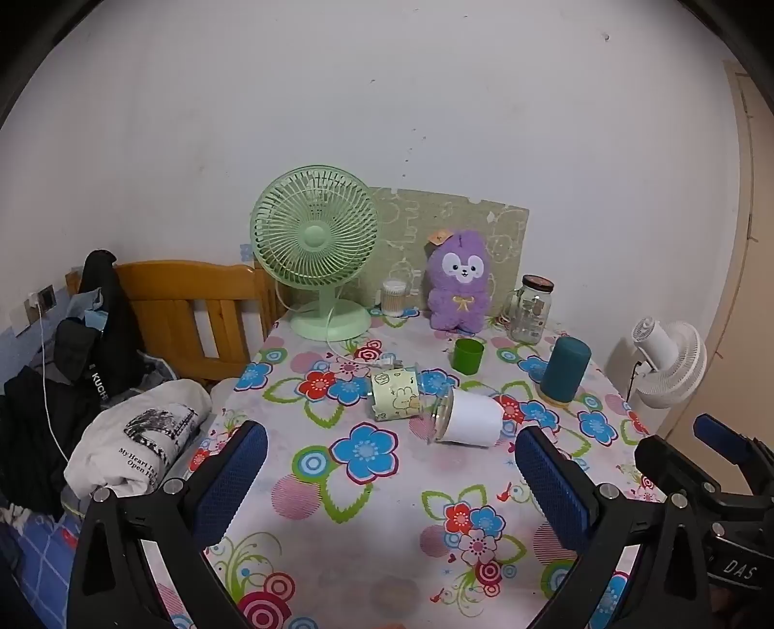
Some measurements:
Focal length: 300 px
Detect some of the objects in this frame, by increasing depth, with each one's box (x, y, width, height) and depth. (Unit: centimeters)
1. white cylindrical container: [435, 389, 69, 58], 33.0 cm
2. cotton swab container: [367, 364, 64, 57], 36.8 cm
3. teal cylinder: [539, 336, 52, 68], 39.4 cm
4. green electric fan: [251, 165, 127, 176], 42.0 cm
5. green cup: [451, 338, 33, 37], 48.4 cm
6. glass jar: [508, 275, 46, 69], 58.3 cm
7. purple plush toy: [427, 230, 63, 103], 59.7 cm
8. wooden headboard: [116, 260, 169, 121], 64.7 cm
9. cotton swab container: [381, 279, 26, 38], 65.3 cm

